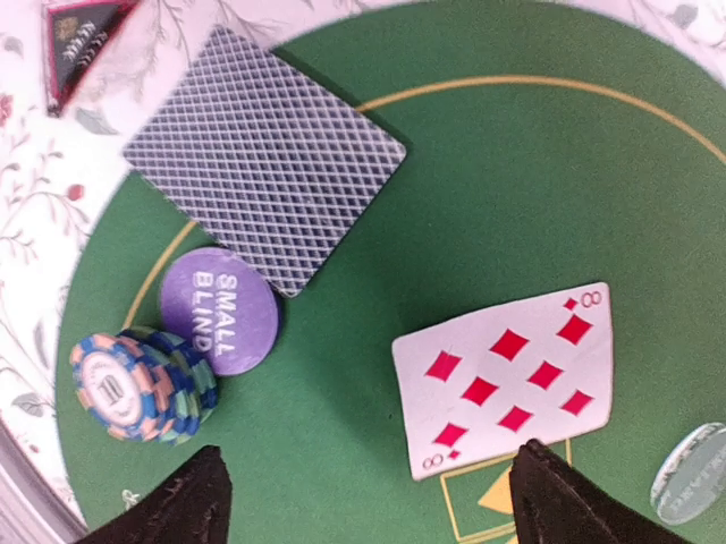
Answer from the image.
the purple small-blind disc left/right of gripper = left
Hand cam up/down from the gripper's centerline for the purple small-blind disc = up
